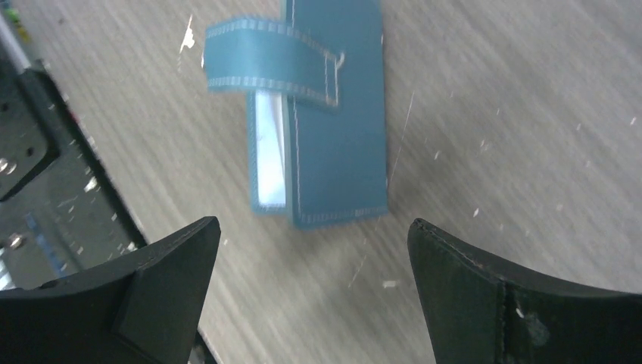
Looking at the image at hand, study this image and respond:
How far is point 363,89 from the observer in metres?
0.156

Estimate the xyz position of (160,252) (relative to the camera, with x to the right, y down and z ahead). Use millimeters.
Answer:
(-48, 20, 101)

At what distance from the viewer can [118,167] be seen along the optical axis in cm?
21.8

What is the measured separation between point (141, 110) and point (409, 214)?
181mm

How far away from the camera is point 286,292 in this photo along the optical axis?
7.41 inches

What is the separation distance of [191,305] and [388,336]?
0.351ft

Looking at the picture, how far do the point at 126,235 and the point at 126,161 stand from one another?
0.049 m

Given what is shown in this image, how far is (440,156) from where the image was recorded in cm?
16.8

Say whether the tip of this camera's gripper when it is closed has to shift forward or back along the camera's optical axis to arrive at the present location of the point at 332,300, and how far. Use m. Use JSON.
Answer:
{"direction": "forward", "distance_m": 0.032}

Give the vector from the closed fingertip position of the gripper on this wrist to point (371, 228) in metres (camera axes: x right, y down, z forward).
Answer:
(0.032, 0.005, 0.027)

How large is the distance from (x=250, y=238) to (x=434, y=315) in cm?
11.3

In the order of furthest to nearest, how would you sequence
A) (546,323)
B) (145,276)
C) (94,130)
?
(94,130) → (145,276) → (546,323)

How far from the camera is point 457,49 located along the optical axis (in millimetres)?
166

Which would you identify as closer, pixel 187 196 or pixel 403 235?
pixel 403 235

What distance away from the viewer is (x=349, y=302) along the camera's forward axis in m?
0.179

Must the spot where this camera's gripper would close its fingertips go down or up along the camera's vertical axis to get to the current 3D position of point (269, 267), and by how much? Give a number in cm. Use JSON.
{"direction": "down", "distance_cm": 2.9}

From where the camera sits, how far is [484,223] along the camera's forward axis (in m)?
0.163

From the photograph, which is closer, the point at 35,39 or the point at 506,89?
the point at 506,89

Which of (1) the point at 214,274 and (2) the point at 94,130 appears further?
(2) the point at 94,130

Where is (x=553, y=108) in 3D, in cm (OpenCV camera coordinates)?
(11.3, -3.7, 15.5)

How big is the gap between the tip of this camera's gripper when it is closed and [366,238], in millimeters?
42

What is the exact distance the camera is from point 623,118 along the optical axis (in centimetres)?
14.8

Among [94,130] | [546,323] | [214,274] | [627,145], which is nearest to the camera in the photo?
[546,323]

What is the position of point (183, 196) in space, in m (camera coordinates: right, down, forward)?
(-0.084, 0.006, 0.205)

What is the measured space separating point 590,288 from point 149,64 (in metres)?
0.243

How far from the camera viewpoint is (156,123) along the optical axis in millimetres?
211

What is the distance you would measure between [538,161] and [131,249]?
0.792 ft
